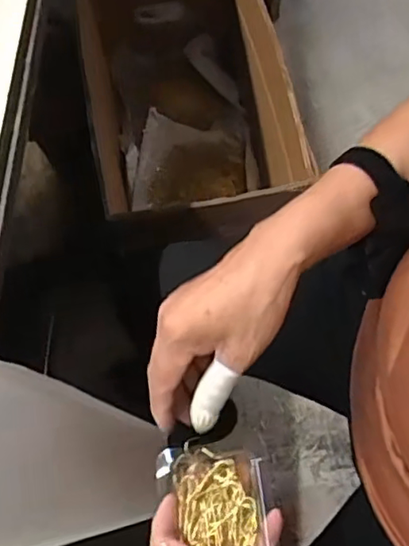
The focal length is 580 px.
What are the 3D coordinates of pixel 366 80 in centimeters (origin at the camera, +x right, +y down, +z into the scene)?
(39.7, -47.4, 138.3)

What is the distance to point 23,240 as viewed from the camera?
35.30 inches

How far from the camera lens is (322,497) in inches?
39.36

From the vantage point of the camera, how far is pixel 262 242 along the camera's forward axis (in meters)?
0.377

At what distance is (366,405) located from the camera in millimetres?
465

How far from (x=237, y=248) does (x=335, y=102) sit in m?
1.080

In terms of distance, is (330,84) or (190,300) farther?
(330,84)

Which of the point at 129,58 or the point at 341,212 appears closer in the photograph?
the point at 341,212

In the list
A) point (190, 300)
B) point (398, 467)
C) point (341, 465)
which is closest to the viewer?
point (190, 300)

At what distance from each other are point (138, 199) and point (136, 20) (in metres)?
0.413

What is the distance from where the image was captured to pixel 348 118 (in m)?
1.344

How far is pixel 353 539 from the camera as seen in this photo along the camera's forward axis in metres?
0.515

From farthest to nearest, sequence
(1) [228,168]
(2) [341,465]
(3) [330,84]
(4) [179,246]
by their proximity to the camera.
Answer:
1. (3) [330,84]
2. (1) [228,168]
3. (2) [341,465]
4. (4) [179,246]

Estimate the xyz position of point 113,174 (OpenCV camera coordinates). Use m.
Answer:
(-0.210, -0.233, 1.339)

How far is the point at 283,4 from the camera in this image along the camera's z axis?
1.421 meters

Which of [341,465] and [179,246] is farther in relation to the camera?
[341,465]

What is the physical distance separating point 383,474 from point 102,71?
1.112m

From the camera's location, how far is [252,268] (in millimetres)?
365

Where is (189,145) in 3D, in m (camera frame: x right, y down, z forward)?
(-0.032, -0.276, 1.221)

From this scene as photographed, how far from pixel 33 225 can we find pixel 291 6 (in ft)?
3.086

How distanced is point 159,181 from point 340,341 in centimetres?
63.7

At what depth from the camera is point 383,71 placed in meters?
1.392

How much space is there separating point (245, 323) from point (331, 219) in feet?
0.292
